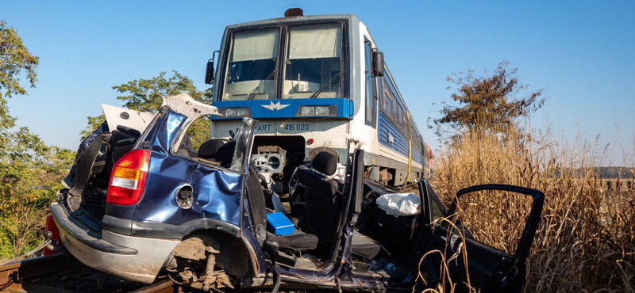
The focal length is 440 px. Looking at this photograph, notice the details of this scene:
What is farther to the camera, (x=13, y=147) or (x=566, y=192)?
(x=13, y=147)

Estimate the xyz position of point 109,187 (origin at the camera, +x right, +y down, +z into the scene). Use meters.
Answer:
(-1.34, 0.26, 2.83)

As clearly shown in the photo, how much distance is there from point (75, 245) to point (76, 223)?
0.28 meters

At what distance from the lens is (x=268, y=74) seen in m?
7.32

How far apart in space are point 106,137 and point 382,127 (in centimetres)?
613

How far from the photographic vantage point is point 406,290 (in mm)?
3555

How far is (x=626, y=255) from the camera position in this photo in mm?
3607

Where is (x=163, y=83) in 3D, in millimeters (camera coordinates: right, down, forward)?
(-5701, -2330, 16297)

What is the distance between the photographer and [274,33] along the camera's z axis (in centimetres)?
749

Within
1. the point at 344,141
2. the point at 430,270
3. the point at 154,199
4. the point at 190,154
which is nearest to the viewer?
the point at 154,199

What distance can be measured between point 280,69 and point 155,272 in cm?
491

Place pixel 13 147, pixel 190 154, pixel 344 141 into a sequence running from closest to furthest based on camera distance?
pixel 190 154 < pixel 344 141 < pixel 13 147

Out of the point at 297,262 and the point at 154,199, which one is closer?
the point at 154,199

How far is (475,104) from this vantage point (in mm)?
15500

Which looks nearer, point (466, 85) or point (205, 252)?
point (205, 252)

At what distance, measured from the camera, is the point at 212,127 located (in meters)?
7.55

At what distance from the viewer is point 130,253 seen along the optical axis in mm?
2705

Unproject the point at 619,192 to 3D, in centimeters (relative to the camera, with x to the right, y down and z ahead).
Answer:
(272, 42, 397)

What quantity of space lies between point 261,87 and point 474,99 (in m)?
10.5

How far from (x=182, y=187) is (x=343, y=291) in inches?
67.6

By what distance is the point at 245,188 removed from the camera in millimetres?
3158

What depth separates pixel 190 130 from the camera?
14766 mm

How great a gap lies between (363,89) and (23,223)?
657 cm
